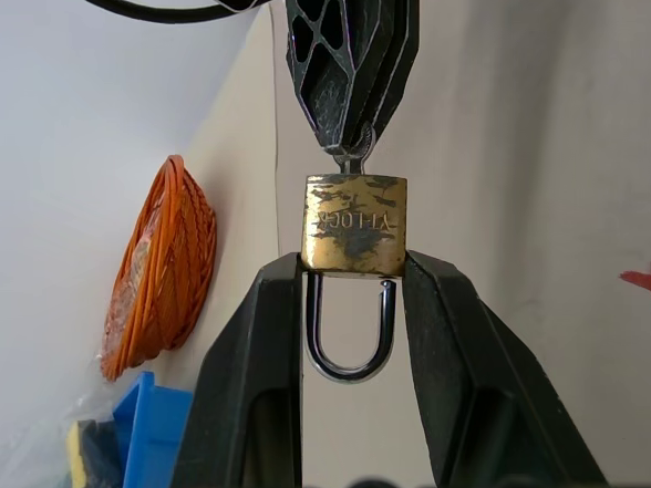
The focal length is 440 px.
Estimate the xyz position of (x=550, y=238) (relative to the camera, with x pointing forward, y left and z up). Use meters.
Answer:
(0.157, -0.081, 0.002)

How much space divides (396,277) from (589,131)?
11.1 cm

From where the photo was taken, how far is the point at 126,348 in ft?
1.404

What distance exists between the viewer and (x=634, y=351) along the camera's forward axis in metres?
0.127

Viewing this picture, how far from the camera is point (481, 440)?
0.208 feet

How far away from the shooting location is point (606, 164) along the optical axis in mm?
148

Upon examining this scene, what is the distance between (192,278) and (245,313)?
1.319 feet

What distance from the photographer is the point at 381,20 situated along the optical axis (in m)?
0.087

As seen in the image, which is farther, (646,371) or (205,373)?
(646,371)

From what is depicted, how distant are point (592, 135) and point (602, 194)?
0.077 ft

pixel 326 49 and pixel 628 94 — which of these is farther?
pixel 628 94

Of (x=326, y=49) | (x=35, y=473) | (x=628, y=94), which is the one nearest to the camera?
(x=326, y=49)

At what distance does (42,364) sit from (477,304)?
2.123 feet

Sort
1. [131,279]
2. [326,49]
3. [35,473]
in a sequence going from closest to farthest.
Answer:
[326,49] → [35,473] → [131,279]

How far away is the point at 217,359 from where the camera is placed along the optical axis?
0.217ft

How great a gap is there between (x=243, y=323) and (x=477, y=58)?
0.645ft

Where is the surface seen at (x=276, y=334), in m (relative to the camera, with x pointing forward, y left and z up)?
(0.066, 0.007, -0.014)

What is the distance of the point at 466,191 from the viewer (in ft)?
0.647

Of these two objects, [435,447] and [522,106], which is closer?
[435,447]

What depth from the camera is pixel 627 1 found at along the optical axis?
15.7 centimetres

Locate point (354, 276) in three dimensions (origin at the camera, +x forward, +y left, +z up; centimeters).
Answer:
(9.7, -0.6, -0.7)

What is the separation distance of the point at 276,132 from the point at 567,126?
312 millimetres

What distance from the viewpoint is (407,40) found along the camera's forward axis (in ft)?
0.304
